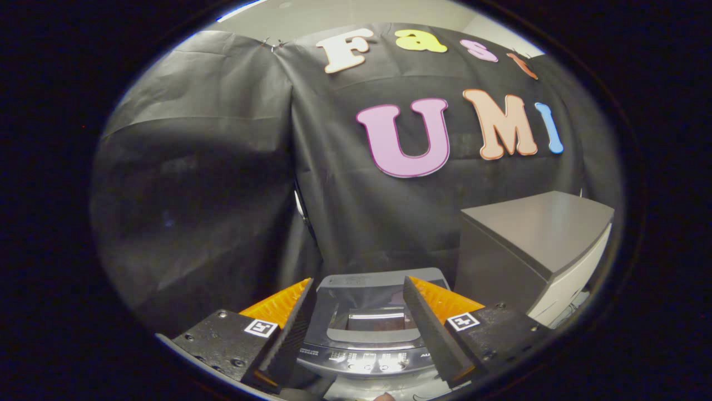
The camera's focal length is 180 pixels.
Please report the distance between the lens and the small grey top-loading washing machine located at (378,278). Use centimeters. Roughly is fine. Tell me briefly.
Roughly 43 cm from the viewpoint.
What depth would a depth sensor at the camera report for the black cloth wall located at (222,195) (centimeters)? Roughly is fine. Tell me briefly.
It's 30 cm away.
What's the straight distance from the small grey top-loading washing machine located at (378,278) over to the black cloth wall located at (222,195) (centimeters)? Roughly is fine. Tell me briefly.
43 cm
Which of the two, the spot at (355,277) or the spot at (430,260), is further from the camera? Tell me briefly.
It would be the spot at (430,260).
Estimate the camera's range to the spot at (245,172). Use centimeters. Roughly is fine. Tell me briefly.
35 cm or so.
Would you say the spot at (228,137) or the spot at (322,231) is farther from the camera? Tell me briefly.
It's the spot at (322,231).
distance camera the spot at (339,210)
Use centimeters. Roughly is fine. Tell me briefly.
Close to 54 cm.
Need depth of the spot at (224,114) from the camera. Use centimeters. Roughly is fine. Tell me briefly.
27 cm from the camera.
